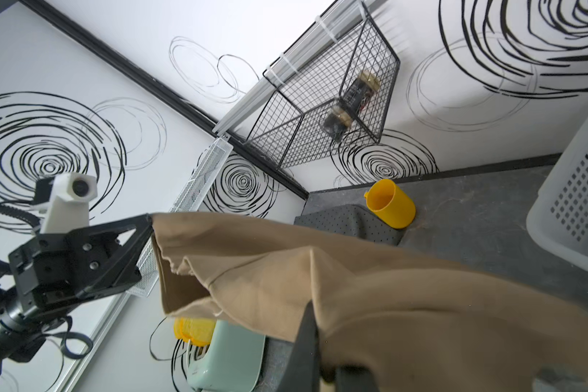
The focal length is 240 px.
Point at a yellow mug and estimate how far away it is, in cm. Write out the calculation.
Position in the image: (389, 204)
Edges: (372, 186), (410, 224)
Apparent size = √((410 − 372)² + (224 − 186)²) = 54 px
Actual size ≈ 12.4 cm
Depth = focal length × actual size / apparent size = 240 × 12.4 / 54 = 55.1 cm
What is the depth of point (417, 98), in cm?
48.9
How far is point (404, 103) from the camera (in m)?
0.512
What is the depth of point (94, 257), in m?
0.270
